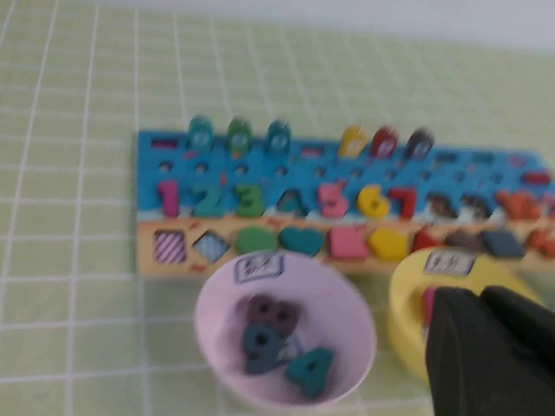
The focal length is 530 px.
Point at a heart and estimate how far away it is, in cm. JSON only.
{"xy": [307, 242], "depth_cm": 45.6}
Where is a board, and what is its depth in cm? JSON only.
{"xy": [355, 203], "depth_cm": 51.3}
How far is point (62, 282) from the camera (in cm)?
40.1
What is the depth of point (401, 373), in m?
0.396
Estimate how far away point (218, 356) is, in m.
0.374
